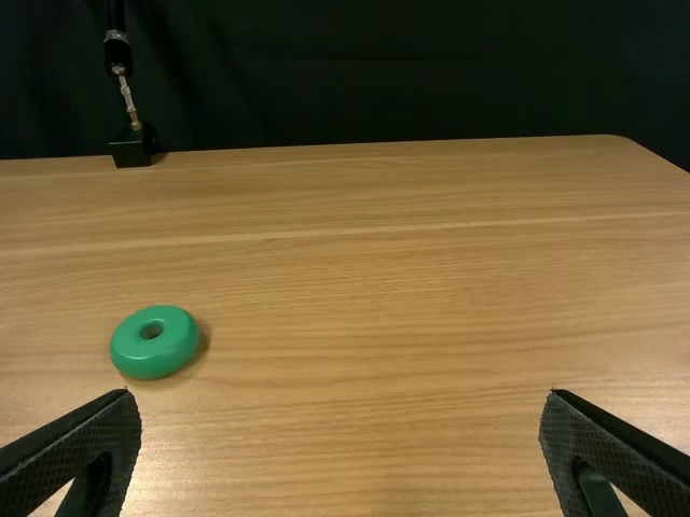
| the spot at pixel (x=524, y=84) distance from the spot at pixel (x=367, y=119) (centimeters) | 25.1 |
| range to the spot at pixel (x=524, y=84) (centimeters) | 64.9 |
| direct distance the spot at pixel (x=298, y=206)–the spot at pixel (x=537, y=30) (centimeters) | 46.2 |
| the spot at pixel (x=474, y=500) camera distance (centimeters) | 21.3 |
